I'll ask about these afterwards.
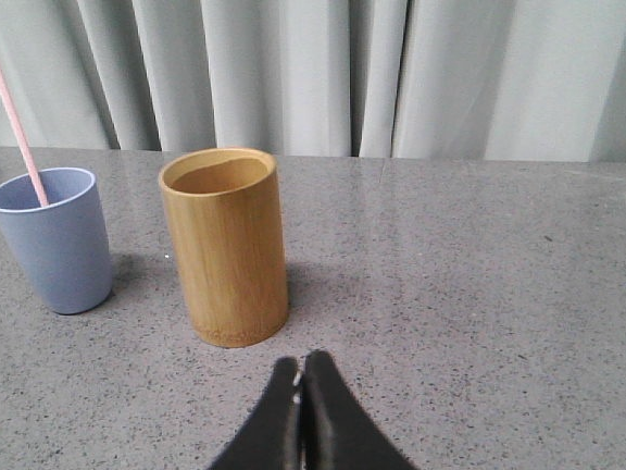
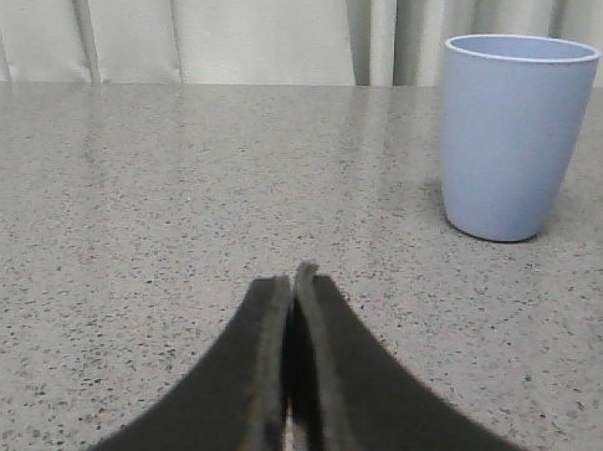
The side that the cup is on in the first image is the left.
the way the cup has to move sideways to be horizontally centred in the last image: left.
